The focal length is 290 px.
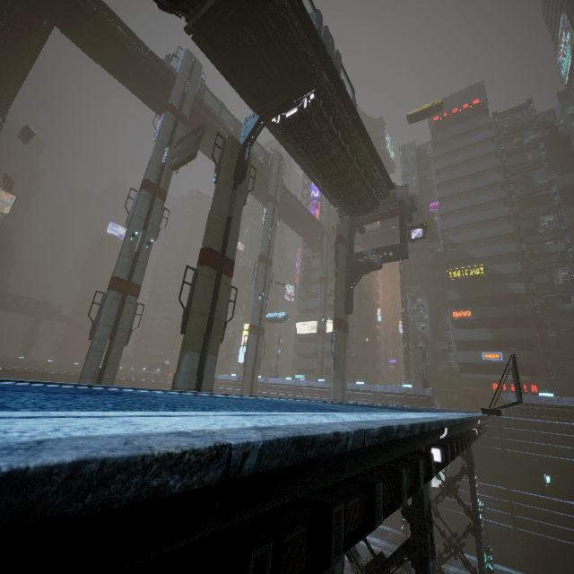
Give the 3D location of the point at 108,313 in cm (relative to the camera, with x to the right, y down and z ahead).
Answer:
(-1286, 190, 2062)

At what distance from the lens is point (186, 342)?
1380 cm

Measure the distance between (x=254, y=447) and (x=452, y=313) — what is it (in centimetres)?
4728

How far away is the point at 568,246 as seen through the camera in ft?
122

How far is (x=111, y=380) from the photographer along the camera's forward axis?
20266mm

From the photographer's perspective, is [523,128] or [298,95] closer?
[298,95]

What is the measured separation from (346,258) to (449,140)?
128 ft

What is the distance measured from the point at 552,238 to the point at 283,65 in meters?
42.9

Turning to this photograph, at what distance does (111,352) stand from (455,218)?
4943 centimetres

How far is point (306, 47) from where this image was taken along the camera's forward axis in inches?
601

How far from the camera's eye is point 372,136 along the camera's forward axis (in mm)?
69688

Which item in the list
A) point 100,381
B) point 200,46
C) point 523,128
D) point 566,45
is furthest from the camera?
point 566,45

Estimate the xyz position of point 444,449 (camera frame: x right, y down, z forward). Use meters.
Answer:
(4.98, 5.15, 9.08)

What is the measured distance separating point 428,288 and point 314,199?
30380mm

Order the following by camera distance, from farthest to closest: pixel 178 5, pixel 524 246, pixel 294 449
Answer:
pixel 524 246 > pixel 178 5 > pixel 294 449

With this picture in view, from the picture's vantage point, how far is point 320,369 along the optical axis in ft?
144

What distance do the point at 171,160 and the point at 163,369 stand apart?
180 ft

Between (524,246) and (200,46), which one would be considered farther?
(524,246)

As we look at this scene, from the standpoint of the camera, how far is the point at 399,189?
3128cm

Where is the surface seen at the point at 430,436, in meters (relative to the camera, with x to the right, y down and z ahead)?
(3.39, 3.52, 6.76)

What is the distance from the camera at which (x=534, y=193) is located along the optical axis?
1703 inches

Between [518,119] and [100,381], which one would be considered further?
[518,119]

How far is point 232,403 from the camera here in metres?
3.78
